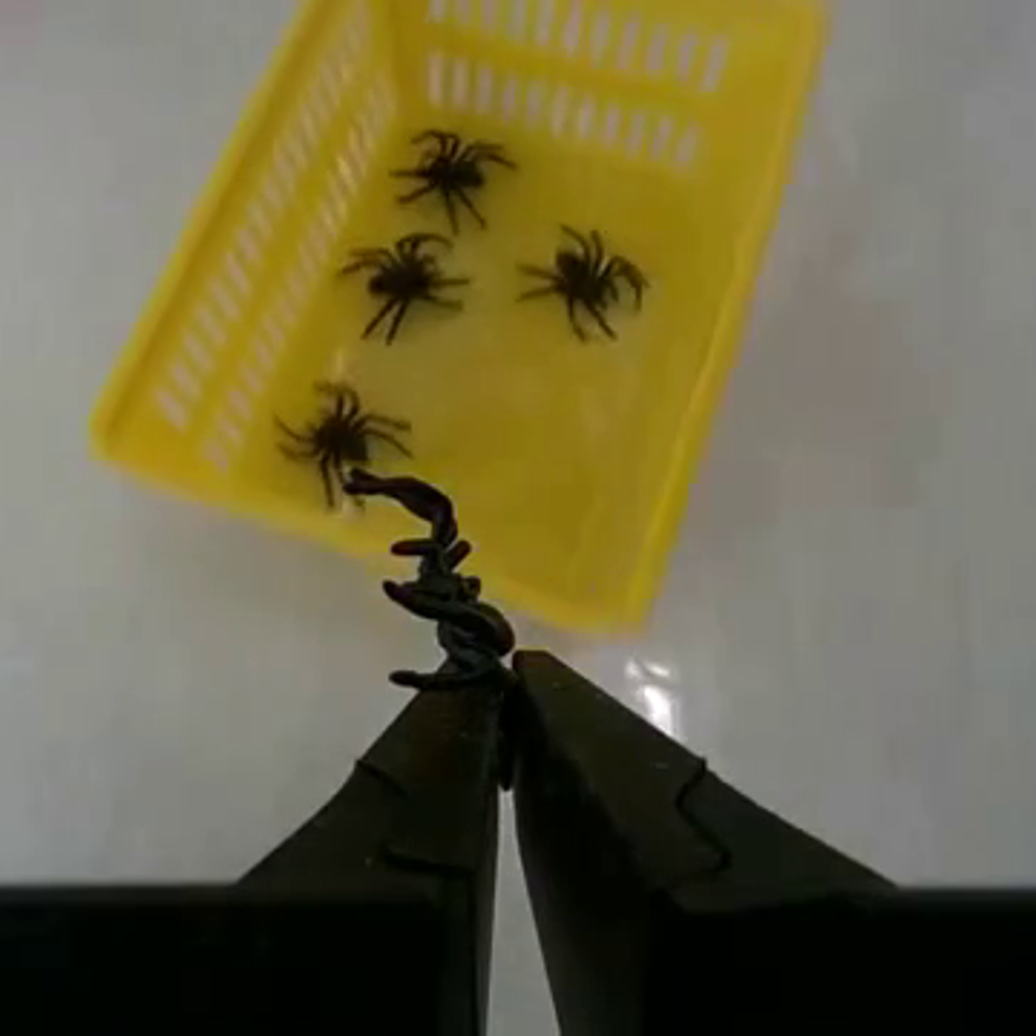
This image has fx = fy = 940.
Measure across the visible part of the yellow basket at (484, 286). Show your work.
True size: about 11.3 cm
Edge pixels: (226, 154), (741, 329)
Apparent size = sqrt((741 - 226)^2 + (329 - 154)^2) = 544 px
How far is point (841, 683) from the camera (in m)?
0.213
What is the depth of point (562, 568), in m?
0.218
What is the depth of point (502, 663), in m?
0.102
